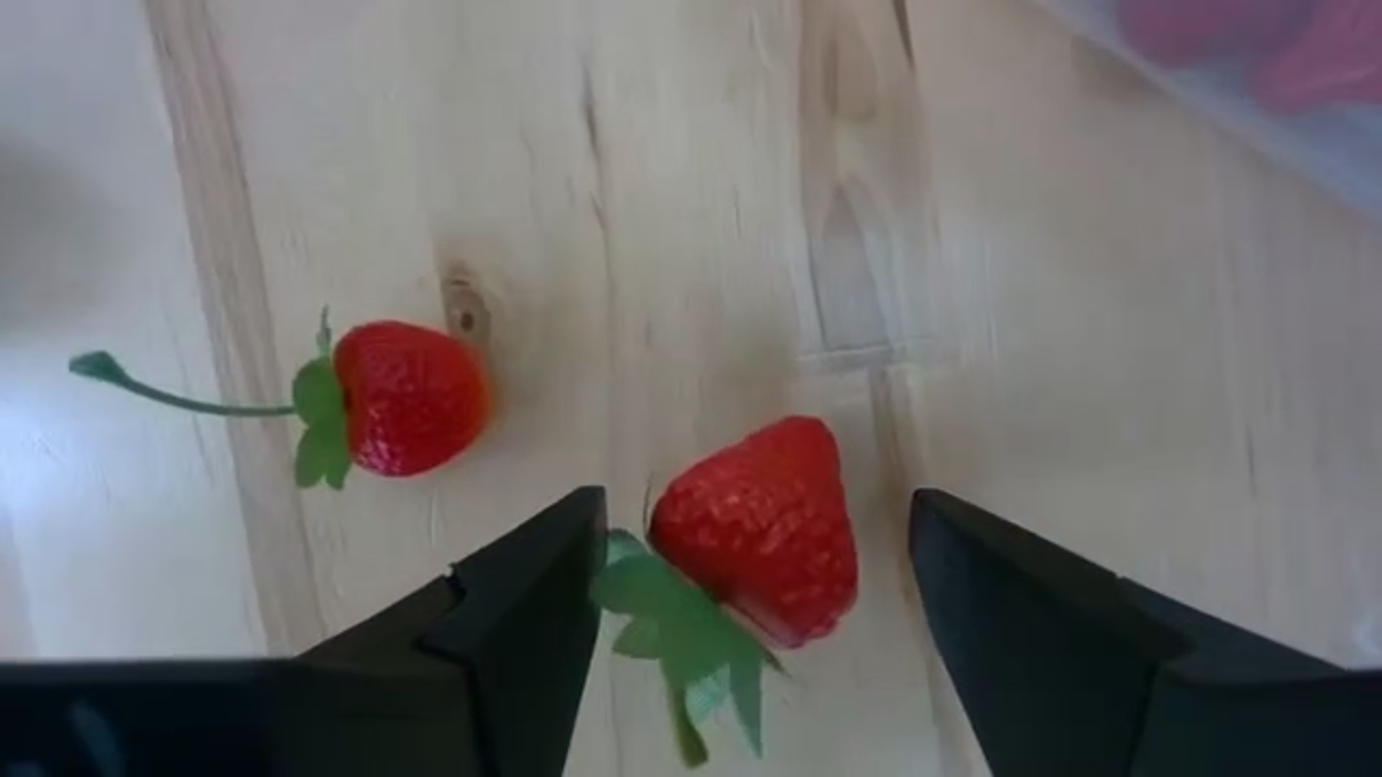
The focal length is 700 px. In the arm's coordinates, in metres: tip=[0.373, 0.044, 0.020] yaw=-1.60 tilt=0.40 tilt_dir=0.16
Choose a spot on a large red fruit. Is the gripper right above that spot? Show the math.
Large red fruit: at (750, 532)
Spot straight below the gripper: (761, 517)
Gap right in the picture ≈ -0.001 m
Gap up in the picture ≈ -0.001 m
Picture right, in the arm's axes = (cos(yaw), sin(yaw)) = (cos(-1.60), sin(-1.60)) = (-0.029, -1.000)
Picture up, in the arm's axes = (-sin(yaw), cos(yaw)) = (1.000, -0.029)
Move = gap right × picture right + gap up × picture up = -0.001 × (-0.029, -1.000) + (-0.001) × (1.000, -0.029) = (-0.001, 0.001) m
New position = tip + move = (0.373, 0.044) + (-0.001, 0.001) = (0.372, 0.045) m
Length of the move = √((-0.001)² + 0.001²) = 0.001 m
Lined up (within 0.02 m)? 0.001 < 0.02, so yes
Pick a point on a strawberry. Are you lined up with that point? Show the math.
Strawberry: at (1326, 72)
Spot straight below the gripper: (761, 517)
Gap right in the picture ≈ 0.085 m
Gap up in the picture ≈ 0.067 m
Picture right, in the arm's axes = (cos(yaw), sin(yaw)) = (cos(-1.60), sin(-1.60)) = (-0.029, -1.000)
Picture up, in the arm's axes = (-sin(yaw), cos(yaw)) = (1.000, -0.029)
Move = gap right × picture right + gap up × picture up = 0.085 × (-0.029, -1.000) + 0.067 × (1.000, -0.029) = (0.065, -0.087) m
New position = tip + move = (0.373, 0.044) + (0.065, -0.087) = (0.438, -0.043) m
Length of the move = √(0.065² + (-0.087)²) = 0.109 m
Lined up (within 0.02 m)? 0.109 ≥ 0.02, so no
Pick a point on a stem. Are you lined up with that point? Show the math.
Stem: at (93, 365)
Spot straight below the gripper: (761, 517)
Gap right in the picture ≈ -0.124 m
Gap up in the picture ≈ 0.025 m
Picture right, in the arm's axes = (cos(yaw), sin(yaw)) = (cos(-1.60), sin(-1.60)) = (-0.029, -1.000)
Picture up, in the arm's axes = (-sin(yaw), cos(yaw)) = (1.000, -0.029)
Move = gap right × picture right + gap up × picture up = -0.124 × (-0.029, -1.000) + 0.025 × (1.000, -0.029) = (0.029, 0.123) m
New position = tip + move = (0.373, 0.044) + (0.029, 0.123) = (0.402, 0.167) m
Length of the move = √(0.029² + 0.123²) = 0.126 m
Lined up (within 0.02 m)? 0.126 ≥ 0.02, so no
